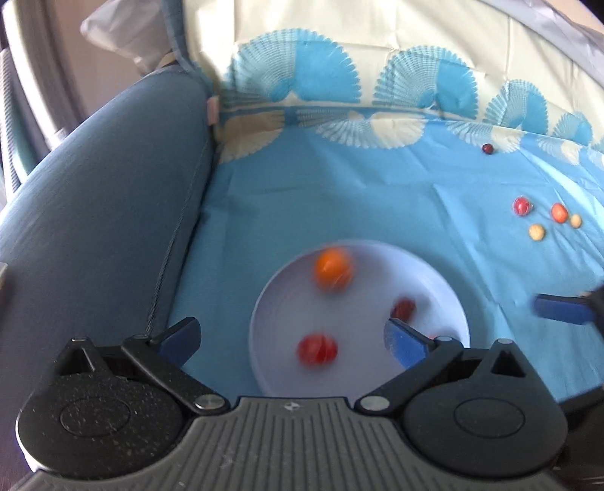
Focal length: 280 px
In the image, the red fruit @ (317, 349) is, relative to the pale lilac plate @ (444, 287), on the left.
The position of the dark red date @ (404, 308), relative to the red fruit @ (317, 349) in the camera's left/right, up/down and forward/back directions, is 8.6 cm to the right, 2.4 cm up and 3.5 cm forward.
